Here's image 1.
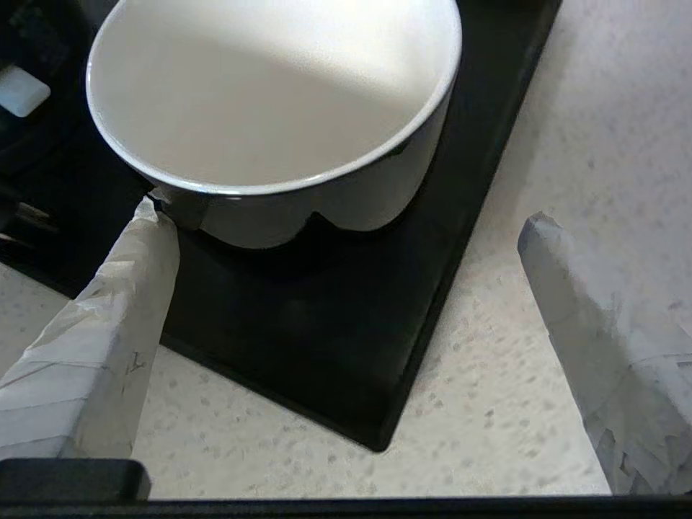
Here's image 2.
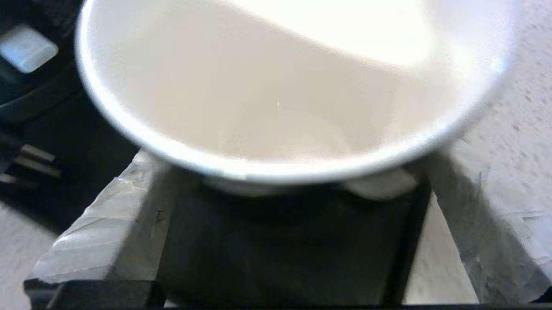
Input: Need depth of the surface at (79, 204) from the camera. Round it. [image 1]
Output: I'd say 21 centimeters.
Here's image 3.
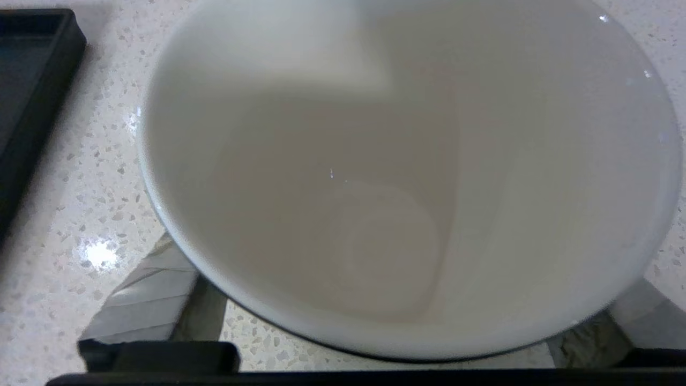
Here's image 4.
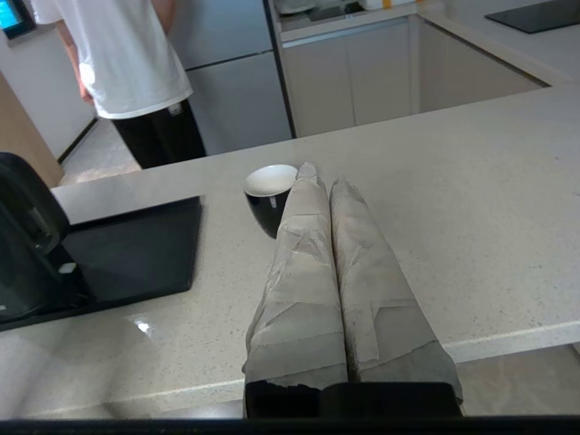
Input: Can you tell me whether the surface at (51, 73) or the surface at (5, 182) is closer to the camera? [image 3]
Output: It's the surface at (5, 182).
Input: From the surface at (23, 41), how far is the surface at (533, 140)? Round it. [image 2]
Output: Roughly 25 centimeters.
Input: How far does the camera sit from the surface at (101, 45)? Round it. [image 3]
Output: 19 centimeters.
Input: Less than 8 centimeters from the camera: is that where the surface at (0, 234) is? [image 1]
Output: No.
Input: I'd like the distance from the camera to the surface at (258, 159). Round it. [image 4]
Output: The surface at (258, 159) sits about 87 centimeters away.
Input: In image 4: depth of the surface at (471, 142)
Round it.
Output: I'd estimate 76 centimeters.
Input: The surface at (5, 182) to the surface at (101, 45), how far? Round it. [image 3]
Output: Just about 9 centimeters.
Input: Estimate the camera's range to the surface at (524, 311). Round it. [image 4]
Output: 45 centimeters, roughly.
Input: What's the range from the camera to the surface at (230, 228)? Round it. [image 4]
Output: I'd estimate 69 centimeters.
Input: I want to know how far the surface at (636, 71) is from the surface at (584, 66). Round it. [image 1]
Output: I'd say 2 centimeters.
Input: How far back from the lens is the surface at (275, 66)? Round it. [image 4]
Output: 190 centimeters, roughly.
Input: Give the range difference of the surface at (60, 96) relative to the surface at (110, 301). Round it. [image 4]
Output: Looks like 295 centimeters.
